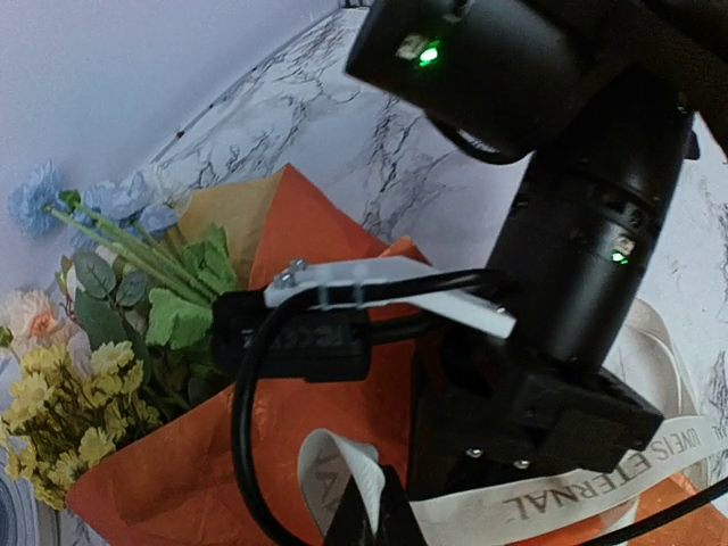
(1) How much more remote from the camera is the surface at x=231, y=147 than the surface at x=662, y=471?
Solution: 0.191 m
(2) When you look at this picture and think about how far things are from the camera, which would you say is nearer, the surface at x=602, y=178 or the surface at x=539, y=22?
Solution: the surface at x=539, y=22
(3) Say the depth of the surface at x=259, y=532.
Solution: 0.133 m
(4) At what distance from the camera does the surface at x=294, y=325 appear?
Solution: 0.108 m
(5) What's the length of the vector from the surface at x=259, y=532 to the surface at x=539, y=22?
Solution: 0.197 m
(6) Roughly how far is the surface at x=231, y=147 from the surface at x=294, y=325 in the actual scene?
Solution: 0.266 m
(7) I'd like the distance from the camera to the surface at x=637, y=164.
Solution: 0.092 m
